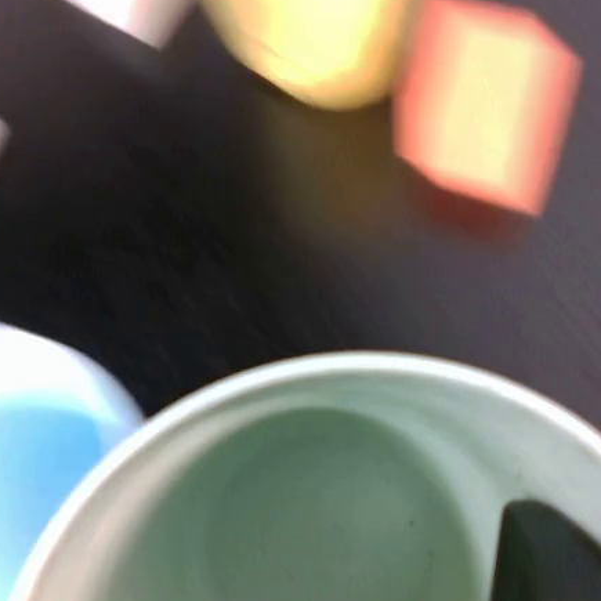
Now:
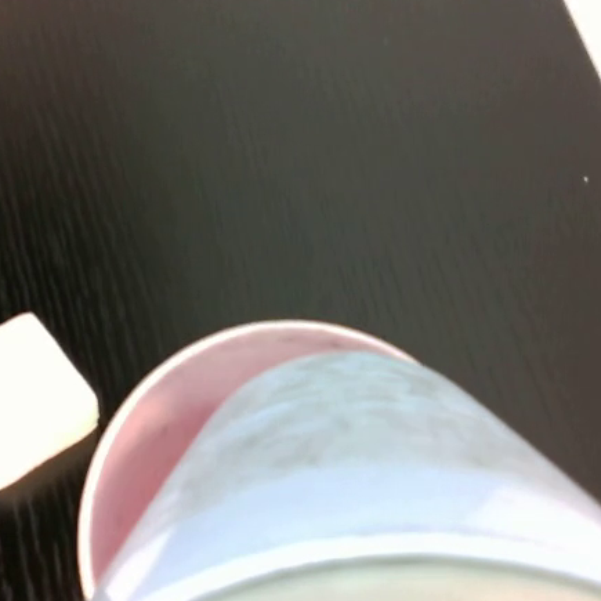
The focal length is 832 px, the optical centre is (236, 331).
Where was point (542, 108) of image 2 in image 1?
out of view
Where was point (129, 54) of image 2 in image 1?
out of view
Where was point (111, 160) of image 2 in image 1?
out of view
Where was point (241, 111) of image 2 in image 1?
out of view
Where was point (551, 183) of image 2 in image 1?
out of view
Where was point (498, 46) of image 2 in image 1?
out of view
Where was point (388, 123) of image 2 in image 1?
out of view
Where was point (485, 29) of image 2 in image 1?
out of view
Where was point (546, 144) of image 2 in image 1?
out of view
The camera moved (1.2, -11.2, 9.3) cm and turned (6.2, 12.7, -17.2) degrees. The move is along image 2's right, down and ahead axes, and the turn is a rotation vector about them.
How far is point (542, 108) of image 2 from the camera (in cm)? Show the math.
In image 1: out of view, so can't triangulate
Depth ≈ 34.8 cm
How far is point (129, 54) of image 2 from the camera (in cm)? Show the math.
In image 1: out of view, so can't triangulate
Depth ≈ 31.8 cm
